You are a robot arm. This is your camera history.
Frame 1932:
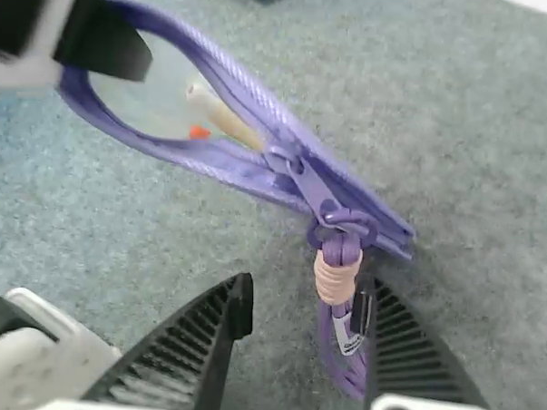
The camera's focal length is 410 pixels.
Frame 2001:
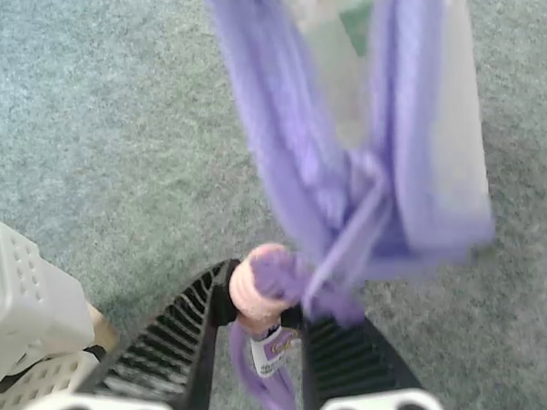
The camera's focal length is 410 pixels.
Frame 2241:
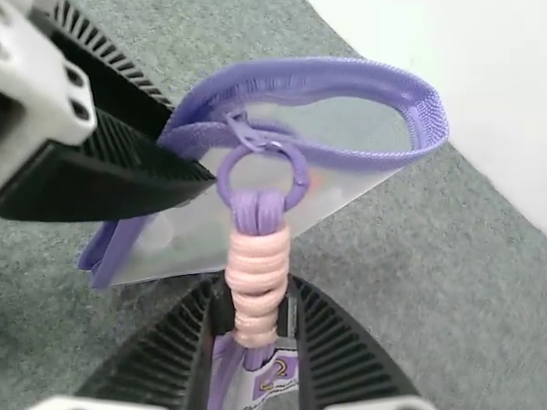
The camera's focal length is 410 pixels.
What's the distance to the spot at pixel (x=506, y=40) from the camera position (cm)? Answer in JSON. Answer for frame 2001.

{"value_cm": 33.2}

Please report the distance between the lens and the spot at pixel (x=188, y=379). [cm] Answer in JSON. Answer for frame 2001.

{"value_cm": 8.5}

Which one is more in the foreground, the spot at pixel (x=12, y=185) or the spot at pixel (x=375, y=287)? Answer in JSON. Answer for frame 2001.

{"value": "spot at pixel (x=375, y=287)"}

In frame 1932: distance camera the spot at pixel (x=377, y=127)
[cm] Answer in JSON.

{"value_cm": 34.7}

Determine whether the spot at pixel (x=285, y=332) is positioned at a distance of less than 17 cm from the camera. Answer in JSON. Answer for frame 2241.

{"value": true}

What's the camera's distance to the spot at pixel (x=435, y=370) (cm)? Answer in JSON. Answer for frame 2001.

{"value_cm": 21.9}

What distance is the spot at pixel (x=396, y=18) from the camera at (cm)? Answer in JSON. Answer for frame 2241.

{"value_cm": 47.2}

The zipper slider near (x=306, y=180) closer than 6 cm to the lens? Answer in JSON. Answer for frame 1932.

{"value": false}

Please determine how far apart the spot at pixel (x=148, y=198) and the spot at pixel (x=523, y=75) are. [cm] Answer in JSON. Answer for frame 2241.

{"value_cm": 43.2}

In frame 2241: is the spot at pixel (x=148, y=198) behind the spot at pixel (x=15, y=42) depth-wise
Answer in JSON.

{"value": true}

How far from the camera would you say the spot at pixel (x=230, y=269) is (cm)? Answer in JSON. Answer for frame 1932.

{"value_cm": 29.5}

